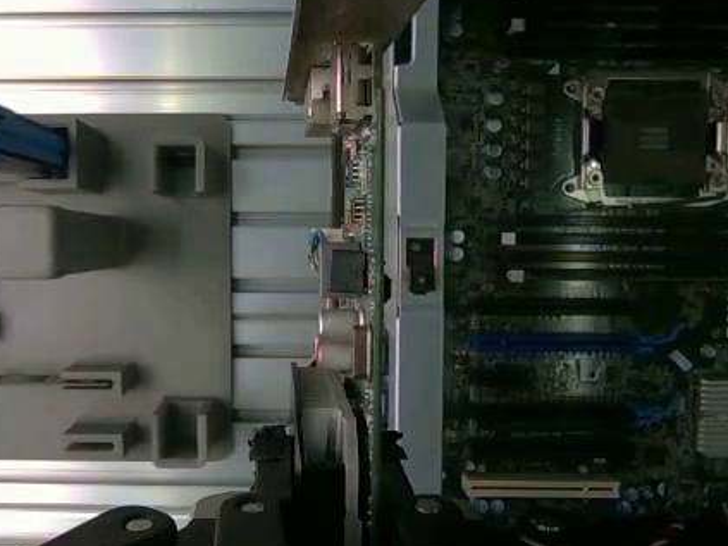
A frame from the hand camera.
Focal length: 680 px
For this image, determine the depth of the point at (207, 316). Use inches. 15.8 in
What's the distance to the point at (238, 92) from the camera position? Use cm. 39.8 cm
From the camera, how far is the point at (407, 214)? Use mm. 241 mm
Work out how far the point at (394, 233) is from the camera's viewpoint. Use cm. 24.5 cm
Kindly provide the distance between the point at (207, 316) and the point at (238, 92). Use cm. 13.5 cm
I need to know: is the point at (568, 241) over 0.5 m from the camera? No
